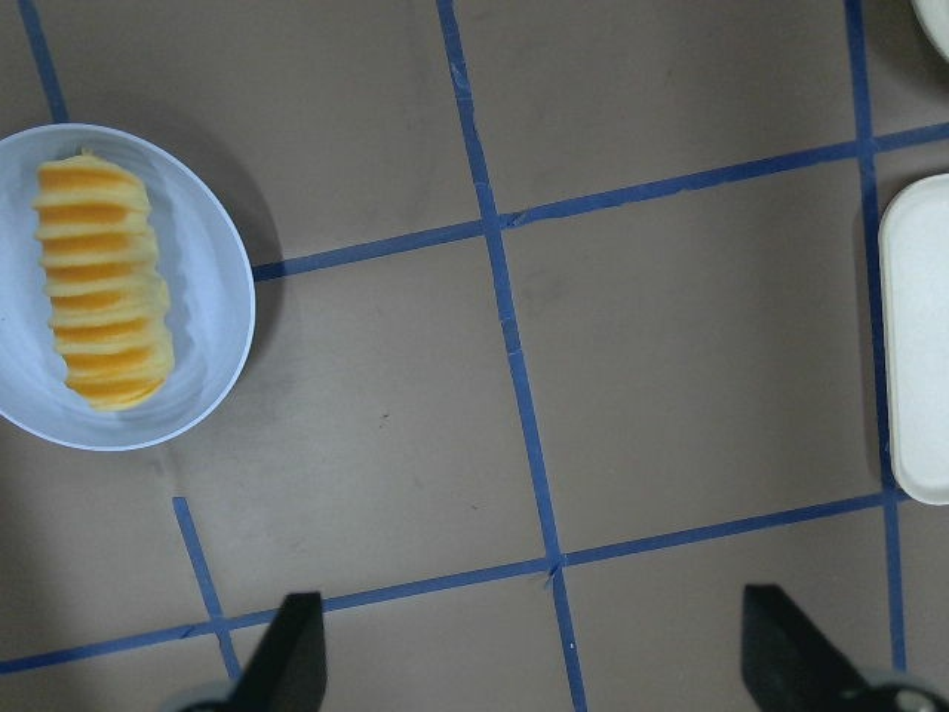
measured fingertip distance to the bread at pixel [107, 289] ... 34.2 cm
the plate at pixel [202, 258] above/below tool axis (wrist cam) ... Up by 8.8 cm
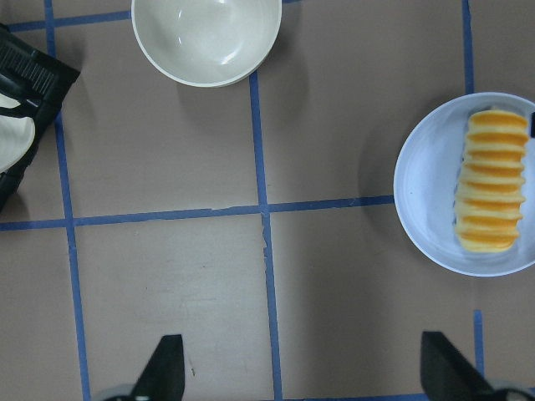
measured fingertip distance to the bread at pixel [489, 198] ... 32.8 cm
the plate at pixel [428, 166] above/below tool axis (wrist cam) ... Up by 6.5 cm
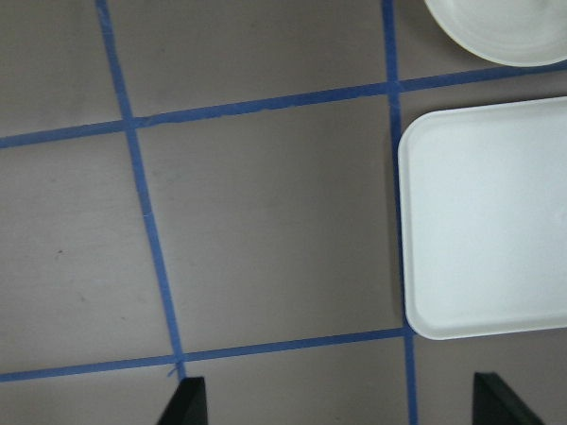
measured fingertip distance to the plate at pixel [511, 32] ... 35.0 cm
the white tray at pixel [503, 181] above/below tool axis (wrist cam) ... Up by 7.1 cm
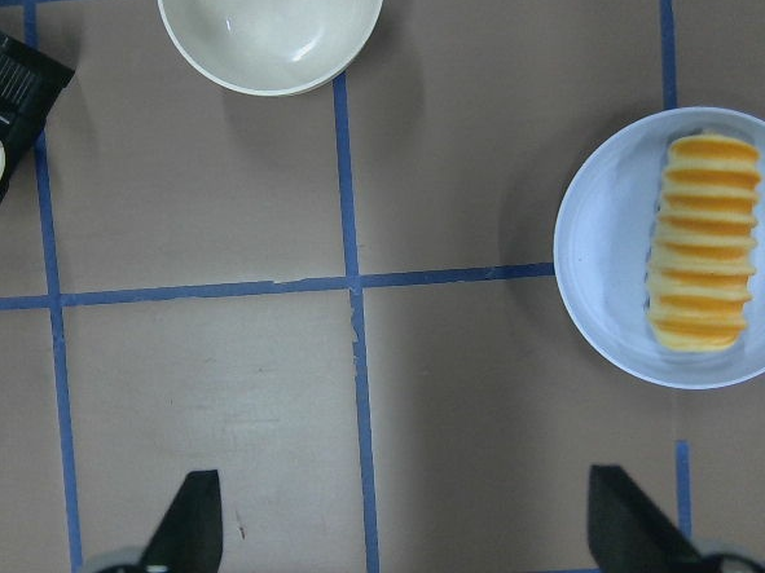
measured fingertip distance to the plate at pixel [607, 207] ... 35.2 cm
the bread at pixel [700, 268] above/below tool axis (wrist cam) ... Up by 2.7 cm
